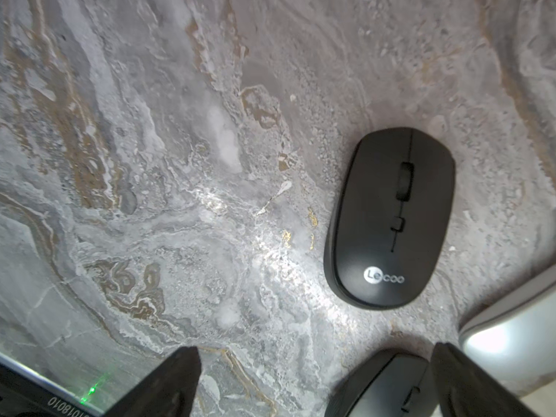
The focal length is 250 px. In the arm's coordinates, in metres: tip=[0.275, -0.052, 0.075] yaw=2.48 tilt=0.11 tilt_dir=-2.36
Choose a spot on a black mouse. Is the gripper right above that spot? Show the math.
Black mouse: pixel (381, 392)
Going straight down, the gripper lands at: (313, 259)
Gap right in the picture ≈ 0.045 m
Gap up in the picture ≈ -0.083 m
Picture right, in the arm's axes = (cos(yaw), sin(yaw)) = (cos(2.48), sin(2.48)) = (-0.789, 0.614)
Picture up, in the arm's axes = (-sin(yaw), cos(yaw)) = (-0.614, -0.789)
Move = gap right × picture right + gap up × picture up = 0.045 × (-0.789, 0.614) + (-0.083) × (-0.614, -0.789) = (0.015, 0.093) m
New position = tip + move = (0.275, -0.052) + (0.015, 0.093) = (0.290, 0.041) m
Distance to move = √(0.015² + 0.093²) = 0.094 m
Lined up (within 0.02 m)? 0.094 ≥ 0.02, so no
